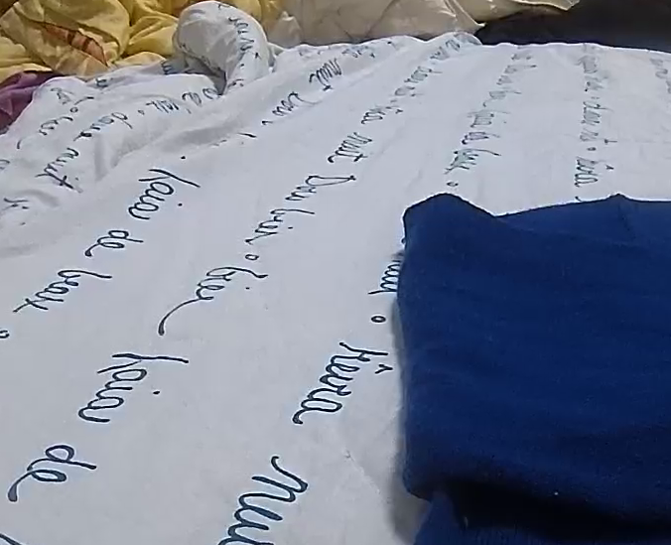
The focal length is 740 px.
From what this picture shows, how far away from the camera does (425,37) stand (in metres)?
0.725

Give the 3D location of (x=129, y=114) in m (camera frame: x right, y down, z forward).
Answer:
(-0.139, -0.110, 0.484)

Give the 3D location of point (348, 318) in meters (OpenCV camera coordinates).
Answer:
(0.004, 0.015, 0.248)

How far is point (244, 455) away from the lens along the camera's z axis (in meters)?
0.189

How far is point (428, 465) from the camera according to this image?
160mm

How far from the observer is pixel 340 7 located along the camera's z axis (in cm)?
73.3

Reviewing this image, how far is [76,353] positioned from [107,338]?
13mm

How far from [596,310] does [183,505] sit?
0.139m

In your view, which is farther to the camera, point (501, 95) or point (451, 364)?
point (501, 95)

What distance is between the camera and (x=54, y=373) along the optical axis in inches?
9.02

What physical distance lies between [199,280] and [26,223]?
121 millimetres

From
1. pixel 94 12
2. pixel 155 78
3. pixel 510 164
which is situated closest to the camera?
pixel 510 164

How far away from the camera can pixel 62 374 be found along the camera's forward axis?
0.229 m

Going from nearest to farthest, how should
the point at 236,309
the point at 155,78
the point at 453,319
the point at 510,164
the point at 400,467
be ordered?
the point at 400,467 < the point at 453,319 < the point at 236,309 < the point at 510,164 < the point at 155,78

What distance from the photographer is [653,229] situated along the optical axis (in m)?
0.281

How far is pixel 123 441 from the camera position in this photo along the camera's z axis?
197mm

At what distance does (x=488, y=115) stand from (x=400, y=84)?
10.1 centimetres

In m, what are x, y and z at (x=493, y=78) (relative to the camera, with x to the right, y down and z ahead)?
(0.120, -0.153, 0.556)

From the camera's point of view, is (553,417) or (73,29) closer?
(553,417)

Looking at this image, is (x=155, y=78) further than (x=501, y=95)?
Yes

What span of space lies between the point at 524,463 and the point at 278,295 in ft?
0.431

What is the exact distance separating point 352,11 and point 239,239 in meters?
0.494

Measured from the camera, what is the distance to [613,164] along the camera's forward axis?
0.372 m
